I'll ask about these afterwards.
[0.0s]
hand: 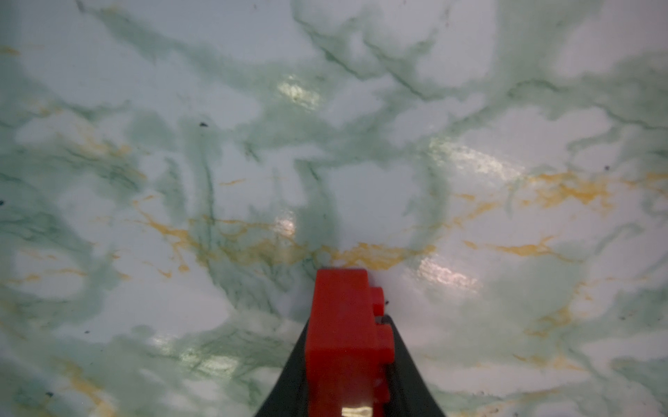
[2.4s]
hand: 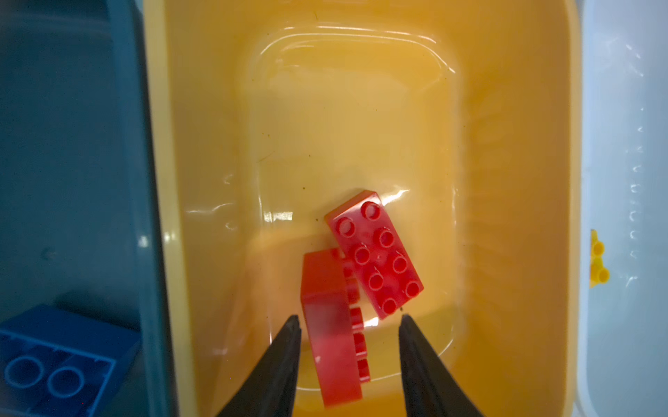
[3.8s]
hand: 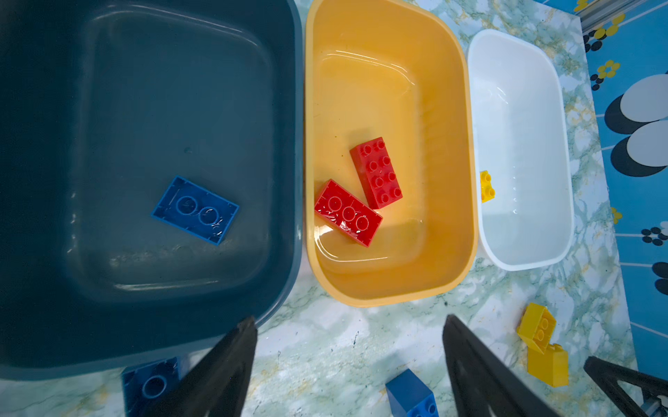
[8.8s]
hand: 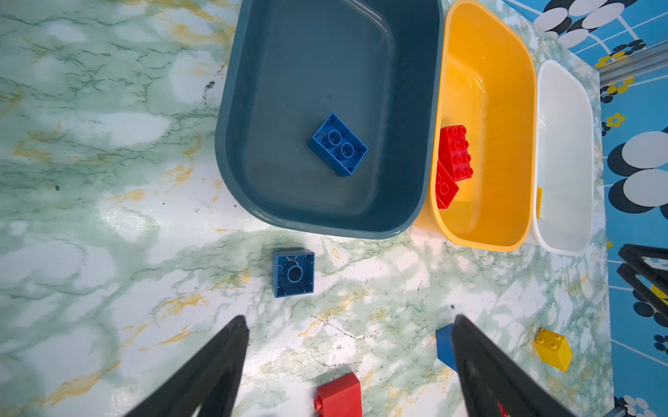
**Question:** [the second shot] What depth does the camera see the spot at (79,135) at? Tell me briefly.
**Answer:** The spot at (79,135) sits 11.7cm from the camera.

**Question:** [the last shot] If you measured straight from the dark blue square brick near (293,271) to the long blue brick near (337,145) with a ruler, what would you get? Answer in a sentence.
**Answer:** The 3D distance between the dark blue square brick near (293,271) and the long blue brick near (337,145) comes to 11.3cm.

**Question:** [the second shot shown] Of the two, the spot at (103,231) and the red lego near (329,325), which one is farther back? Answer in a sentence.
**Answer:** Between the red lego near (329,325) and the spot at (103,231), the one that lies farther from the camera is the spot at (103,231).

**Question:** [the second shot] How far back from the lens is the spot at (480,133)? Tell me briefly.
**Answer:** The camera is separated from the spot at (480,133) by 14.6cm.

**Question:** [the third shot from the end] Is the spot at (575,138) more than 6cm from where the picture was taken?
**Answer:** Yes

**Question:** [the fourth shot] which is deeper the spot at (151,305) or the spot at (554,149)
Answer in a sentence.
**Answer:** Measured from the camera, the farther of the spot at (151,305) and the spot at (554,149) is the spot at (554,149).

